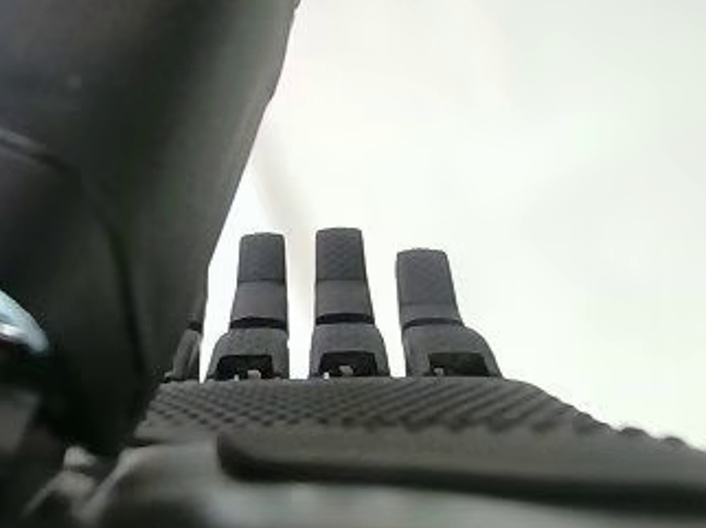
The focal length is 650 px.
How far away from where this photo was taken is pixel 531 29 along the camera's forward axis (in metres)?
0.34

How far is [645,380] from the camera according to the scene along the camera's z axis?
31.9cm

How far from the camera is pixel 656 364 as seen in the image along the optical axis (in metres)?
0.31

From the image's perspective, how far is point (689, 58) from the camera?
29.2cm

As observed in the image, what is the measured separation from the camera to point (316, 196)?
463 mm

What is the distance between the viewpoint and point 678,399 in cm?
31.0

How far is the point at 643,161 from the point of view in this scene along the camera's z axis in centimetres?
30.7

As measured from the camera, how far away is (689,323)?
0.994 ft

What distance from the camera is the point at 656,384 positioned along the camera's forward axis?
0.32 meters
